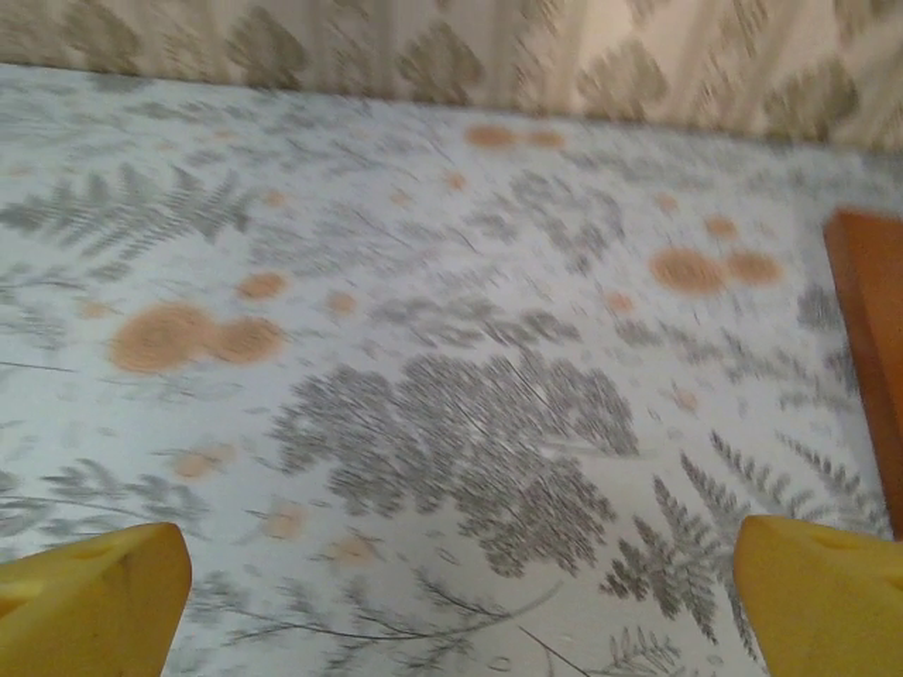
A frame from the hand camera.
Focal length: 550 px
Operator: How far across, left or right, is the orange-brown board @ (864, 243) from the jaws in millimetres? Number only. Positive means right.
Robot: 235
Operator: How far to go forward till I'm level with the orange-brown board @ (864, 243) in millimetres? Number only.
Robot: 235
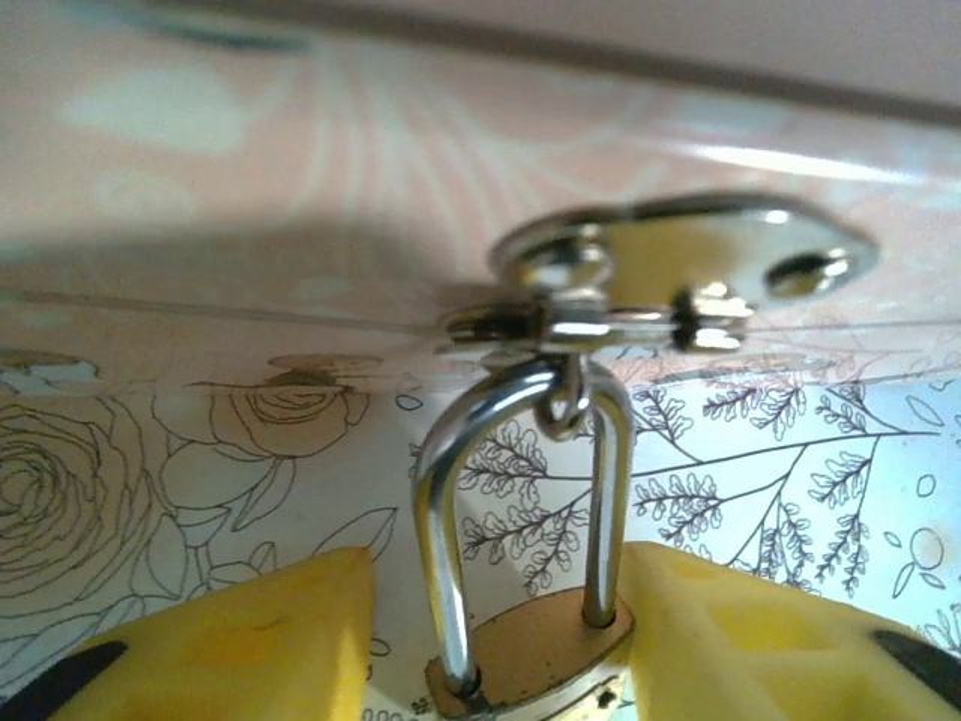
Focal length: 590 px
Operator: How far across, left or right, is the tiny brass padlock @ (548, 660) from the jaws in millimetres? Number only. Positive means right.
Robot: 8
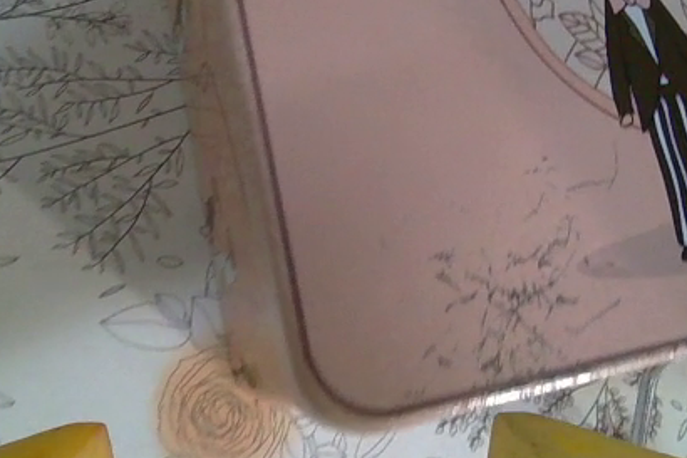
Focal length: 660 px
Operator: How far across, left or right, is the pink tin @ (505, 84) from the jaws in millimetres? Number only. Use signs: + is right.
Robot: 45
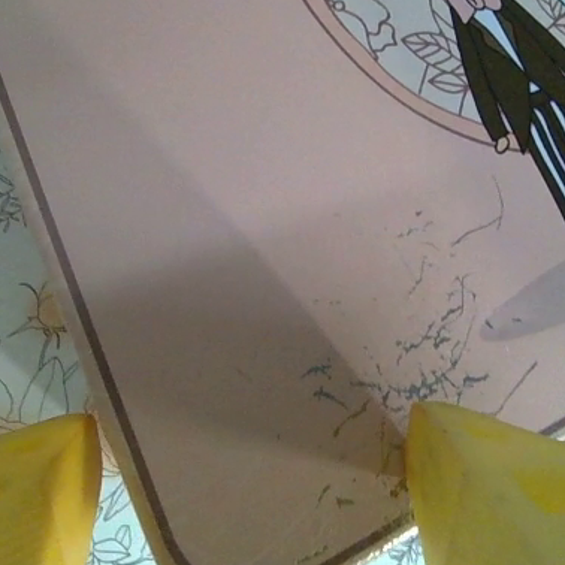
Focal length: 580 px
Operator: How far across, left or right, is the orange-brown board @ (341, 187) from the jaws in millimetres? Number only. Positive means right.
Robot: 16
